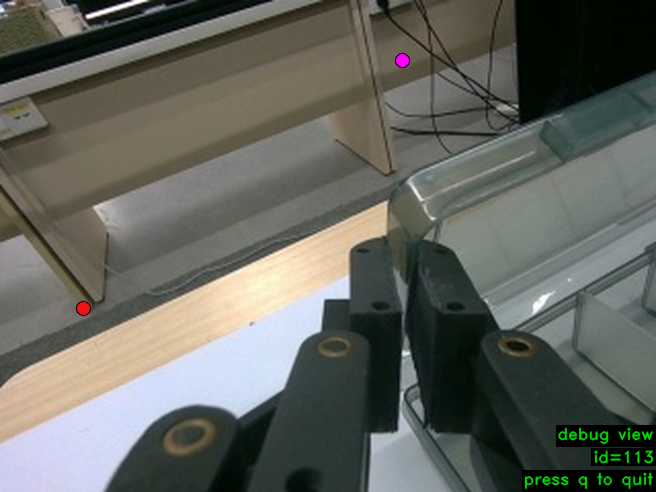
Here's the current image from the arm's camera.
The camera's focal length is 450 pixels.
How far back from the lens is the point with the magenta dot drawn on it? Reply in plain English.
The depth is 5.1 feet.

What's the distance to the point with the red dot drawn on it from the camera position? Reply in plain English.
It's roughly 5.2 feet from the lens.

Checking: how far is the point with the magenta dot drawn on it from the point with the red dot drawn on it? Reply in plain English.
About 4.6 feet apart.

